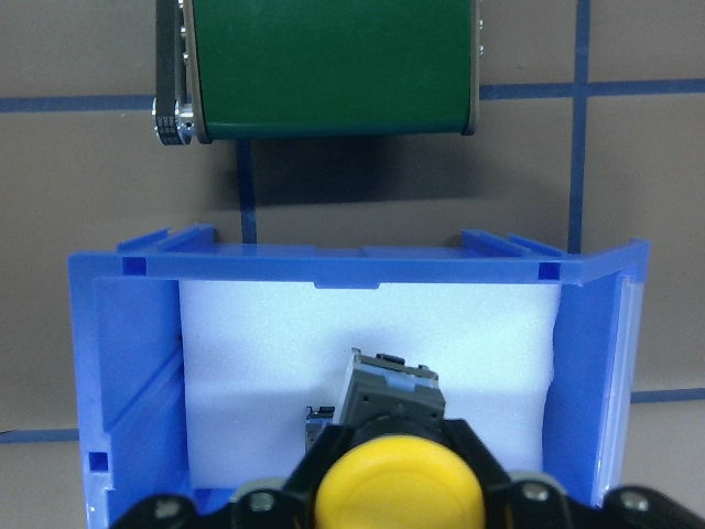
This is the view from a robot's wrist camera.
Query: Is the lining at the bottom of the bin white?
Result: Yes, it's white.
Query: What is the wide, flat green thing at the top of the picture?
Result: A conveyor belt
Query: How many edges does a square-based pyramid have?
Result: Eight edges
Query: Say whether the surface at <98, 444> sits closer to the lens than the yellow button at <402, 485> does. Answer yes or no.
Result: No.
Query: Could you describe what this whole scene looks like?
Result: A blue plastic bin with a white lining sits on a grey surface marked with blue lines. Above it is the end of a green conveyor belt, and a dark gripper with a round yellow part reaches in from the bottom. A small grey and blue item is visible near the gripper, over the bin.
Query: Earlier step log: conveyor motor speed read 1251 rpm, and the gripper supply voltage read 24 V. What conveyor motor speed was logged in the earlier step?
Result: 1251 rpm
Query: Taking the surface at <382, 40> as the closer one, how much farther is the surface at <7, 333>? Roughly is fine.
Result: Relative to the surface at <382, 40>, the surface at <7, 333> is further back by 9 cm.
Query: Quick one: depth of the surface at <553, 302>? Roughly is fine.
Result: The distance between the lens and the surface at <553, 302> is 35 cm.
